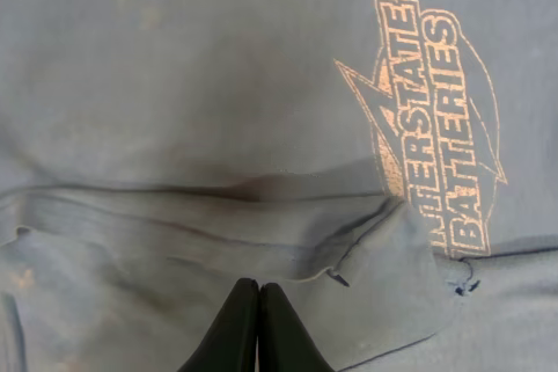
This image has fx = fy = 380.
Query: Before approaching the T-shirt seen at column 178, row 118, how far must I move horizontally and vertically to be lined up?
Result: 3.7 centimeters to the left, 1.6 centimeters up
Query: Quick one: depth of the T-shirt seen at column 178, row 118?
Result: 17.1 centimeters
